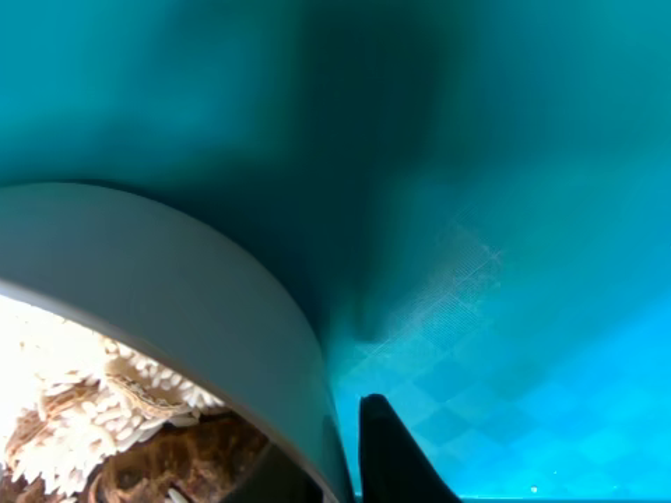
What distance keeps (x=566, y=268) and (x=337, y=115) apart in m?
0.058

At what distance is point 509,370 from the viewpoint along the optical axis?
0.111 metres

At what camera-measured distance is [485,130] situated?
0.273 feet

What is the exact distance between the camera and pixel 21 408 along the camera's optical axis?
0.336 ft

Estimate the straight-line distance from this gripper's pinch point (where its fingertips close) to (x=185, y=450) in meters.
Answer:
0.034

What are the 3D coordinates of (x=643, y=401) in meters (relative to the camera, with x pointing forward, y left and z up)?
(0.112, -0.078, -0.038)

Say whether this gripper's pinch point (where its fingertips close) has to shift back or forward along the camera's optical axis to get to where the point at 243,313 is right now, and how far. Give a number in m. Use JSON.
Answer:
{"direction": "back", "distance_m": 0.018}

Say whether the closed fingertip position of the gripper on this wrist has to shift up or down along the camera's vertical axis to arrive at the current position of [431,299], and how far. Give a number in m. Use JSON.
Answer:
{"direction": "up", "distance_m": 0.023}

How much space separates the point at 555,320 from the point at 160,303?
8.4cm

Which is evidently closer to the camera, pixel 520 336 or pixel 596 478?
pixel 520 336

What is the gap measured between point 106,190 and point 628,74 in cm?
9.9

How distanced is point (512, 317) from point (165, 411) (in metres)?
0.079

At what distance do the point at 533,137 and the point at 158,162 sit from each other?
72 millimetres

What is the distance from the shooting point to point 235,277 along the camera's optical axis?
8.4 centimetres

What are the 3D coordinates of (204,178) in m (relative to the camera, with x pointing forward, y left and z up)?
(0.092, 0.026, 0.015)

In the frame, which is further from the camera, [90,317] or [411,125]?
[411,125]

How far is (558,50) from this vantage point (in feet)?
0.248

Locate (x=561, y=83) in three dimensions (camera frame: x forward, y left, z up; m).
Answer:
(0.078, -0.039, 0.029)

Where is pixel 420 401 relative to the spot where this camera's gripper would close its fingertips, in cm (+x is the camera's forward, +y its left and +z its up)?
(2.3, -2.1, -0.5)

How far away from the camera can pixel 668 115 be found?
0.259 feet

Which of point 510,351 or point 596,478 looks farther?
point 596,478

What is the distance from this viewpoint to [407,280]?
10.0 centimetres

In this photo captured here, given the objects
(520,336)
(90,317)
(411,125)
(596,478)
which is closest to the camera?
(90,317)

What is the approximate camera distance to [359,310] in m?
0.105

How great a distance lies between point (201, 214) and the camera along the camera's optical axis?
96 millimetres

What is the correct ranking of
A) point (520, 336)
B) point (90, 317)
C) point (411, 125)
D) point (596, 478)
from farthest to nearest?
1. point (596, 478)
2. point (520, 336)
3. point (411, 125)
4. point (90, 317)

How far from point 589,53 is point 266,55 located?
55 mm
